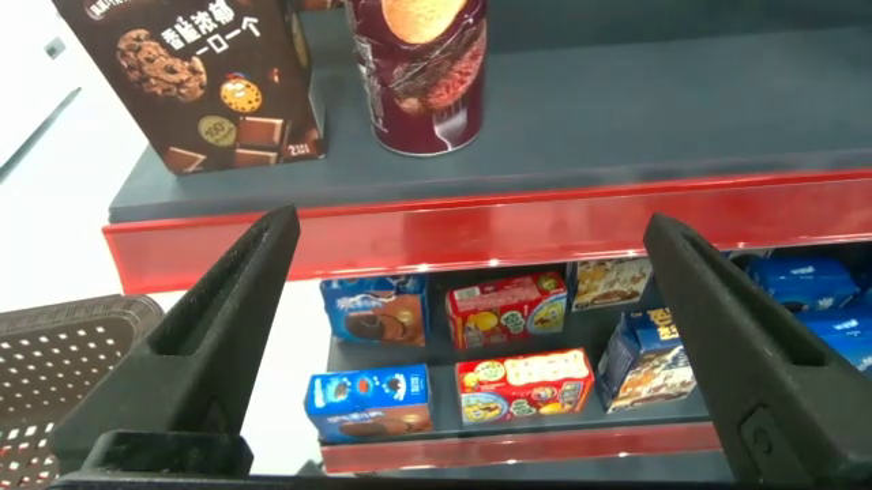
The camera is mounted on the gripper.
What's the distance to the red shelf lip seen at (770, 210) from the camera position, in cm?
23.6
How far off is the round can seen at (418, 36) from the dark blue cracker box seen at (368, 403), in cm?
40.1
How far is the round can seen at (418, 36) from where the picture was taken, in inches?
7.9
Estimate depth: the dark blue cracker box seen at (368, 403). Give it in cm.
49.3
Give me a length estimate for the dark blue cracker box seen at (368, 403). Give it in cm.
13.6
